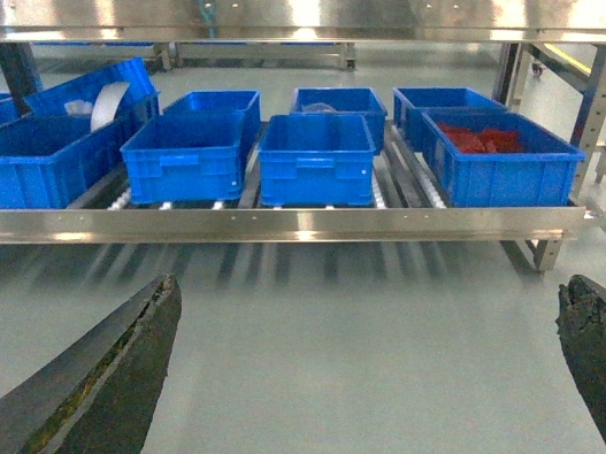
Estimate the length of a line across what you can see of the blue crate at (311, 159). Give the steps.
Actual size ~ 30.0 cm
Endpoints: (260, 159), (371, 159)
Size in pixels = 371 - 260 = 111 px
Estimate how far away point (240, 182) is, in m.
1.349
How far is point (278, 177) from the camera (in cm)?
126.6
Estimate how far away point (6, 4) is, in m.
0.958
